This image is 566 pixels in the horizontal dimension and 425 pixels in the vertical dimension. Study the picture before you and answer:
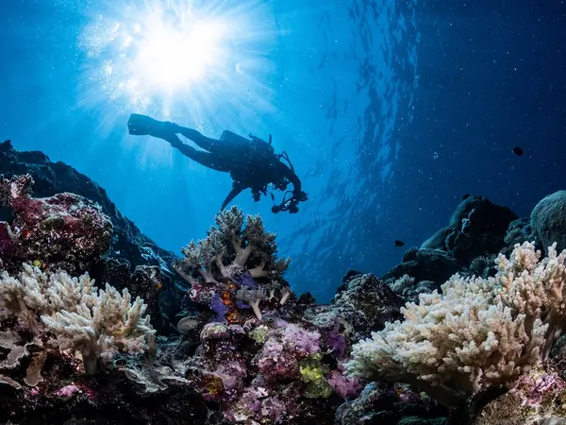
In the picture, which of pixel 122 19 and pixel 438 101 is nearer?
pixel 122 19

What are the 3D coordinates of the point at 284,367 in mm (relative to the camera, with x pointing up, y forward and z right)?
(-1725, 3596, 16)

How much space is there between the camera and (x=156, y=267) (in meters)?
6.19

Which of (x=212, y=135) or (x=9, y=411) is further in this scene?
(x=212, y=135)

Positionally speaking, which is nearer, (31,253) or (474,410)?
(474,410)

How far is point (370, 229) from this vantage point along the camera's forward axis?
6531cm

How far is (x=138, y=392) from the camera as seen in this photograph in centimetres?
273

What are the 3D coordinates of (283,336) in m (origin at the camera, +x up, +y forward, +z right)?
(-1.48, 3.87, 0.01)

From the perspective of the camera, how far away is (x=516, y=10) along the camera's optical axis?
3422cm

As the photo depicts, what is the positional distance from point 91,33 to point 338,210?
44.6 meters

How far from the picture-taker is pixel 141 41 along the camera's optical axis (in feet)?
99.5

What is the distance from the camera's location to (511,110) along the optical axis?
46.7 m

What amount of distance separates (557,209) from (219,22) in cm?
2978

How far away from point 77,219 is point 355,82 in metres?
38.3

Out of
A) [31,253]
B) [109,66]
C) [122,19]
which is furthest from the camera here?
[109,66]

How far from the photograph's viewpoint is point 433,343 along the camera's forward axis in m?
2.18

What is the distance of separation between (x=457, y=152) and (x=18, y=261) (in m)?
59.2

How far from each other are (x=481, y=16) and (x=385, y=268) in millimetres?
50490

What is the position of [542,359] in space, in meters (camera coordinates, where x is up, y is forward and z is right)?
(-0.94, 2.08, 1.67)

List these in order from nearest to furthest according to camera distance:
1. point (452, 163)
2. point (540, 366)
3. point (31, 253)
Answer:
point (540, 366), point (31, 253), point (452, 163)

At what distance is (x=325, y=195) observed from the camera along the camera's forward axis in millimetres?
57562

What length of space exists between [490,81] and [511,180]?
22.3 meters

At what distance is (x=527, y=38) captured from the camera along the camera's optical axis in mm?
37406
